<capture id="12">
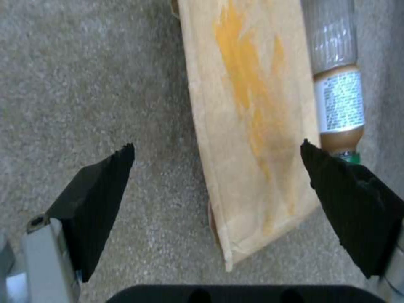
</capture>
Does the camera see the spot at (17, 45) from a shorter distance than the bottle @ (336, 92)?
Yes

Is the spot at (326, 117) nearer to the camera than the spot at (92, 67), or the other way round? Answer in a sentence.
Looking at the spot at (92, 67) and the spot at (326, 117), what sits nearer the lens is the spot at (92, 67).

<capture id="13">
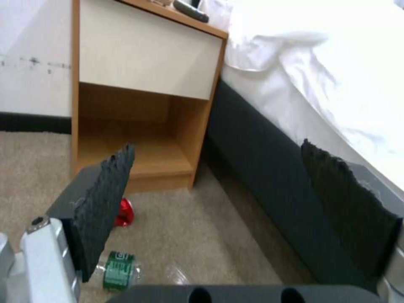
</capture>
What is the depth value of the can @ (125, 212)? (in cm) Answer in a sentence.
The estimated depth of the can @ (125, 212) from the camera is 58.1 cm.

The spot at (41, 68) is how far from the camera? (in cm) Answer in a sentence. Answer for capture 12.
The distance from the camera to the spot at (41, 68) is 13.0 cm.

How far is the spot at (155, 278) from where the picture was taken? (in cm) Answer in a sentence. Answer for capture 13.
Along the camera's viewing axis, the spot at (155, 278) is 52.0 cm out.

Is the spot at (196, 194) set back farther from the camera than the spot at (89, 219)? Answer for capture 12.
Yes

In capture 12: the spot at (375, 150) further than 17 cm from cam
Yes

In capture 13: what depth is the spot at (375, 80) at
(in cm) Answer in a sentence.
The camera is separated from the spot at (375, 80) by 32.2 cm.

